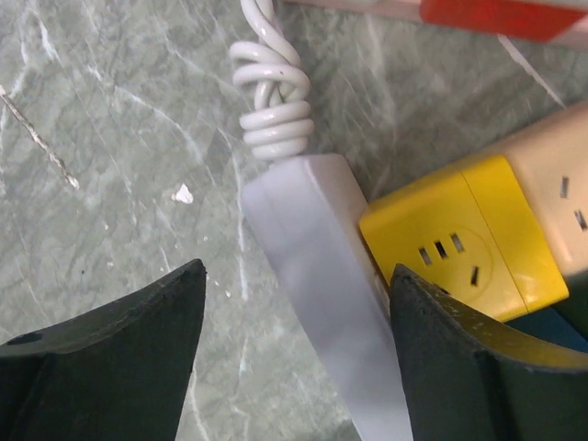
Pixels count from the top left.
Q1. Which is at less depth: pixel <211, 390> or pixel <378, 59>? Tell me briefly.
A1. It's pixel <378, 59>.

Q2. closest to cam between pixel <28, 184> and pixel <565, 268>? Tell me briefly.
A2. The nearer one is pixel <565, 268>.

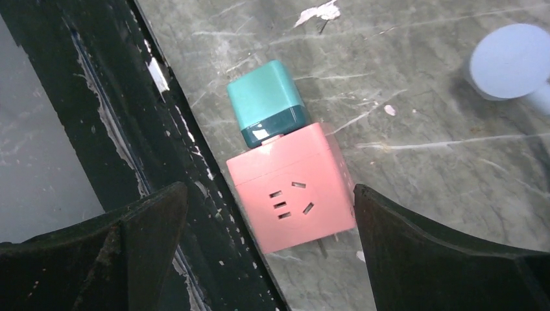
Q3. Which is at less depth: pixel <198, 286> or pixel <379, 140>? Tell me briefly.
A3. It's pixel <379, 140>.

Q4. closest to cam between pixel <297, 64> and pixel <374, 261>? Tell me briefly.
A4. The nearer one is pixel <374, 261>.

